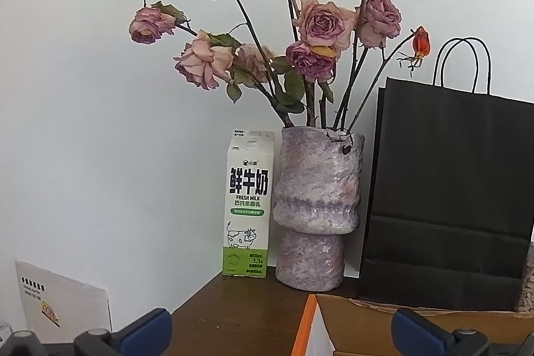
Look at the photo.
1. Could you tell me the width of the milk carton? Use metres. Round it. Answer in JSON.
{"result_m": 0.07}
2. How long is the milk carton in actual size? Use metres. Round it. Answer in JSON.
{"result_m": 0.24}
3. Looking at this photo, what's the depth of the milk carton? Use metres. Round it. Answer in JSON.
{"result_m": 0.54}
